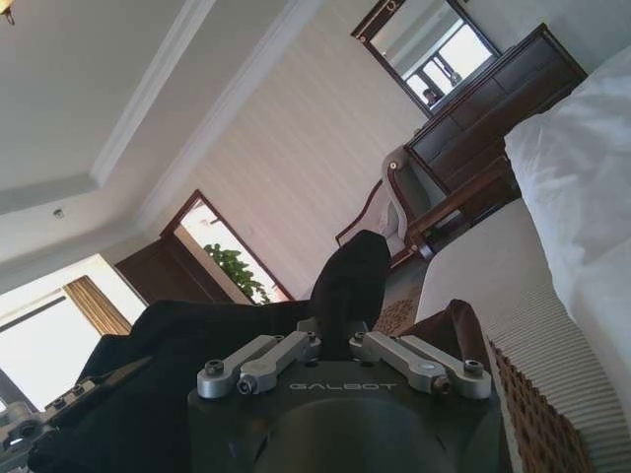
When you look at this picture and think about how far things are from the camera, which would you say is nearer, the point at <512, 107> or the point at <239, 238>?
point at <512, 107>

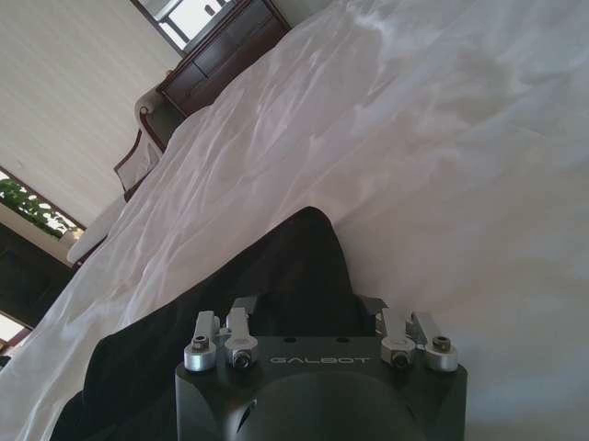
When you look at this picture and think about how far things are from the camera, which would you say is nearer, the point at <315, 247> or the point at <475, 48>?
point at <315, 247>

